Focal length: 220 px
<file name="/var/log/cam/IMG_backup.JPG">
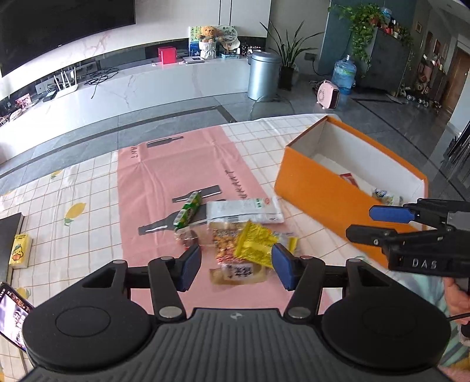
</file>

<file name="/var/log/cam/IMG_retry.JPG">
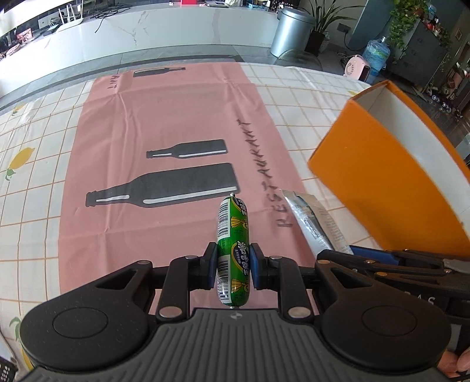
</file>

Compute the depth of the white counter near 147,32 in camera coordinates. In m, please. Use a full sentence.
The camera depth at the white counter near 147,32 is 1.079 m.
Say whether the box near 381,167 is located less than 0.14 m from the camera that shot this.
No
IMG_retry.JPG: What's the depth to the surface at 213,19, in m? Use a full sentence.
The image puts the surface at 213,19 at a depth of 1.151 m.
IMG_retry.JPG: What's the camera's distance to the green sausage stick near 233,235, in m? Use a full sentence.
The distance from the camera to the green sausage stick near 233,235 is 0.145 m.
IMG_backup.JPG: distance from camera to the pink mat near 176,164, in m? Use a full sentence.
The depth of the pink mat near 176,164 is 0.490 m.
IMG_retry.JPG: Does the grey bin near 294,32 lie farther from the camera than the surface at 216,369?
Yes
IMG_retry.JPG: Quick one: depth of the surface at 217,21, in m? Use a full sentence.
The range from the camera to the surface at 217,21 is 1.176 m.
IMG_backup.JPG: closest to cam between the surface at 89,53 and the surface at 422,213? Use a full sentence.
Between the surface at 89,53 and the surface at 422,213, the one more in the foreground is the surface at 422,213.
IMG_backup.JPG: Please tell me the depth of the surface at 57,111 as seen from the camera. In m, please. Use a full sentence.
Along the camera's viewing axis, the surface at 57,111 is 1.148 m out.
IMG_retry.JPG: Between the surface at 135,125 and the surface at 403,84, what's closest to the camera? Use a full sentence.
Comparing the surface at 135,125 with the surface at 403,84, the nearer to the camera is the surface at 135,125.
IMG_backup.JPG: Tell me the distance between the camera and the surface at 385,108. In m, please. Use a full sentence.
The camera depth at the surface at 385,108 is 2.134 m.
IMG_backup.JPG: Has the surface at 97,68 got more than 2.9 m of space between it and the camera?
No
